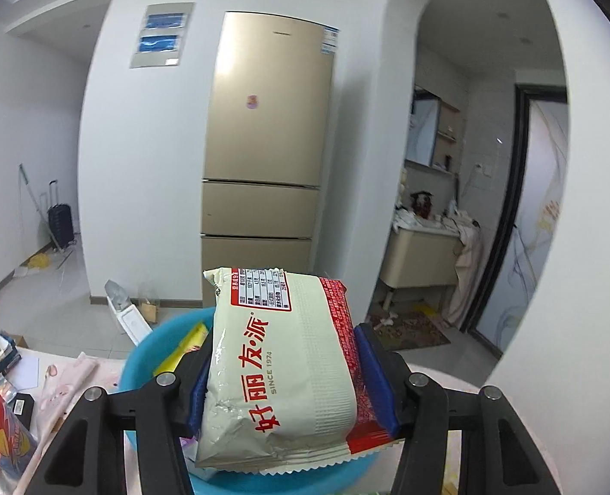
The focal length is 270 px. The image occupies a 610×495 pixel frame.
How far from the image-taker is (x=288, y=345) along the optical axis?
0.089 metres

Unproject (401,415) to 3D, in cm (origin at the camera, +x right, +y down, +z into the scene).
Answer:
(2.9, 4.8, 6.2)

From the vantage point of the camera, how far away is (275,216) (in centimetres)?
116.2

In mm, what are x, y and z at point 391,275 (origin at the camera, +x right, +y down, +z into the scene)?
(551, 176, 1613)

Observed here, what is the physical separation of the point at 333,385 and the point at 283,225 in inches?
44.05

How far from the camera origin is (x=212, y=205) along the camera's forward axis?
3.502 feet

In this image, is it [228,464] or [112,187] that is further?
[112,187]

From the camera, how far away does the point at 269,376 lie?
78mm

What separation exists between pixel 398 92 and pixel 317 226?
1028 mm

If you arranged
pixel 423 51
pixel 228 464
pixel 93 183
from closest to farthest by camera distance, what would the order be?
pixel 228 464
pixel 93 183
pixel 423 51

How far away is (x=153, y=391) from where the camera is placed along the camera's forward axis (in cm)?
6.2

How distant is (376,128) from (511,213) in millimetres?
1237

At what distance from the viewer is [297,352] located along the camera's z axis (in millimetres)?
88

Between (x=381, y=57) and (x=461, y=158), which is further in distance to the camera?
(x=461, y=158)

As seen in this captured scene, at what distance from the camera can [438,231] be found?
154.8 centimetres

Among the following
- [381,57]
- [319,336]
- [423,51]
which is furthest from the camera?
[423,51]

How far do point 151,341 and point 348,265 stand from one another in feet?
4.065

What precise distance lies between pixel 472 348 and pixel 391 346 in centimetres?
74.5

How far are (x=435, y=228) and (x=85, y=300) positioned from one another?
8.433 ft

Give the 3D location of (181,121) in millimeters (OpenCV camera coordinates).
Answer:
(-718, -751, 1307)

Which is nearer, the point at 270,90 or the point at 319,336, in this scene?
the point at 319,336

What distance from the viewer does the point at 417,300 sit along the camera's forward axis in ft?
7.621

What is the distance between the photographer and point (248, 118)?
98.1 cm
